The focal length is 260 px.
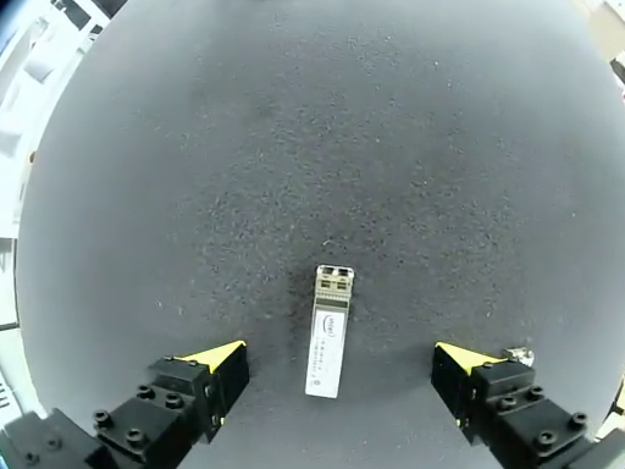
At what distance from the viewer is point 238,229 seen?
0.109 meters

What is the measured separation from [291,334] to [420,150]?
0.320 feet

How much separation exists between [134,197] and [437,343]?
0.170 m

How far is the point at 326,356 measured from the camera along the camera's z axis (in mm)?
92

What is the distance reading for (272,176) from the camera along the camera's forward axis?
110 mm

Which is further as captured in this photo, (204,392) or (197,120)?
(197,120)

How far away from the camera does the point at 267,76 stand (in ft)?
0.386

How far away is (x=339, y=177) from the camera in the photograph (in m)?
0.106

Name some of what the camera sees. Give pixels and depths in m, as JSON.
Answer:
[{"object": "dark table", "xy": [303, 137], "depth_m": 0.110}, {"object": "optical module", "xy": [328, 330], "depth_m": 0.092}]

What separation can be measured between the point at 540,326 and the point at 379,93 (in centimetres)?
14.4

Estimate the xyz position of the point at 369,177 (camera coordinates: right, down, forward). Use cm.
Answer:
(2.4, -2.4, 10.5)

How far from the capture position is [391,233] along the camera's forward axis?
0.101 m

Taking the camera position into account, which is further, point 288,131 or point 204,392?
point 288,131

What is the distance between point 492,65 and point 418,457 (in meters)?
0.229

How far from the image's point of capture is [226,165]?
0.113 meters

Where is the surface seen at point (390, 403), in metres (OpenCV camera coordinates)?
(0.032, 0.074, 0.091)

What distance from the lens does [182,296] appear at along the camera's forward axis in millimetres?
109

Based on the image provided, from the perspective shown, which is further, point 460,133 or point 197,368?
point 460,133
